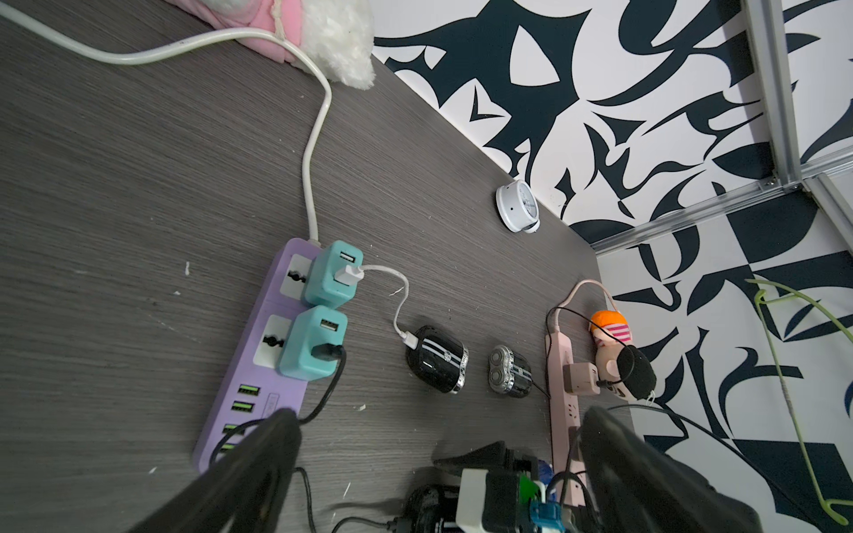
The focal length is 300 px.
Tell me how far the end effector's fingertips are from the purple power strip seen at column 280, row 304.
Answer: about 7.0 in
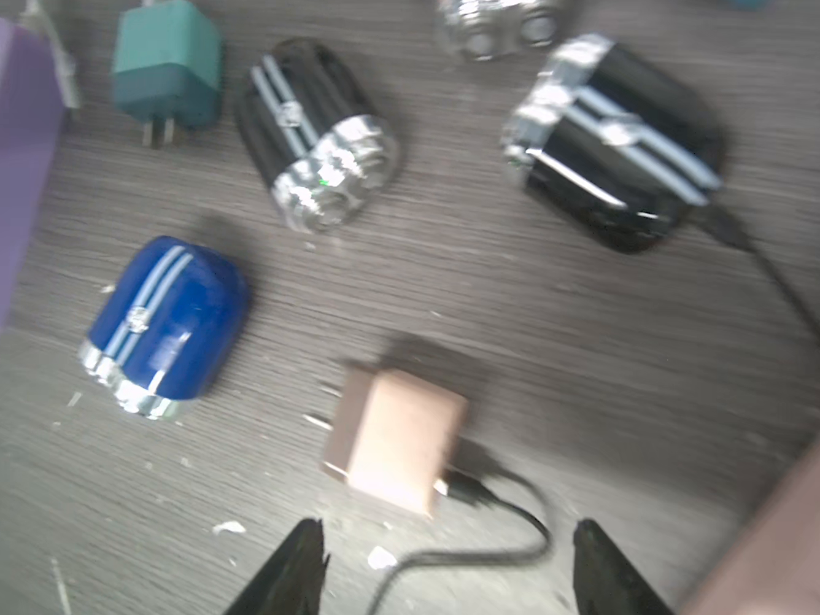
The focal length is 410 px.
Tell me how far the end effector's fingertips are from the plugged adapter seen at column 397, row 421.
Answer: about 2.1 in
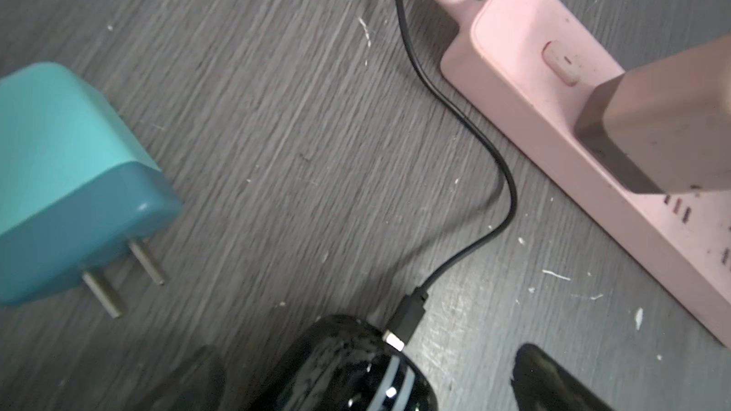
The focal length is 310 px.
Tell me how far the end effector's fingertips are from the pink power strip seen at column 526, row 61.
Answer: about 4.7 in
